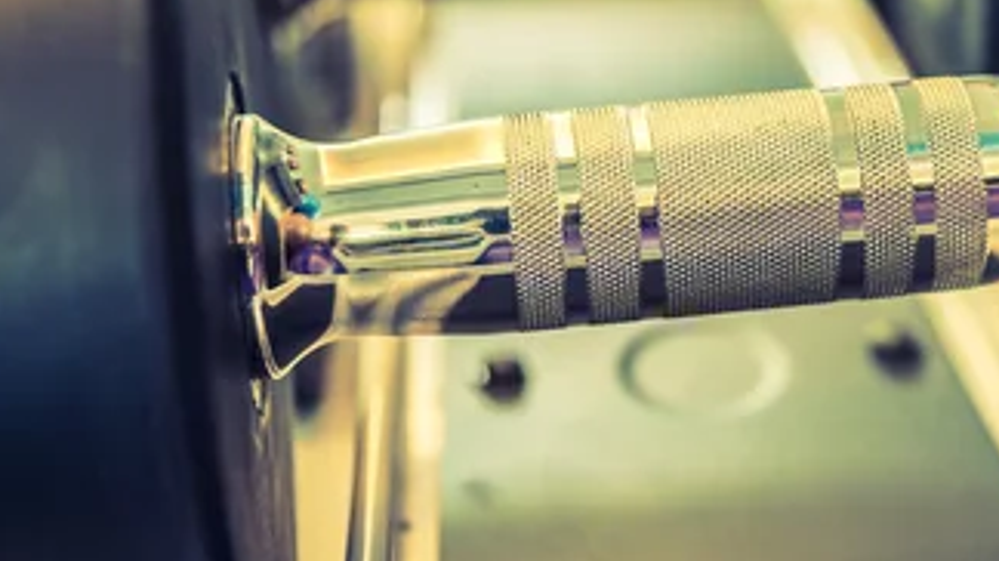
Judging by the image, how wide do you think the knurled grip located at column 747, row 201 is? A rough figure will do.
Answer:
3 cm
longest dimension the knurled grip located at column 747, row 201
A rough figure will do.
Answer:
7 cm
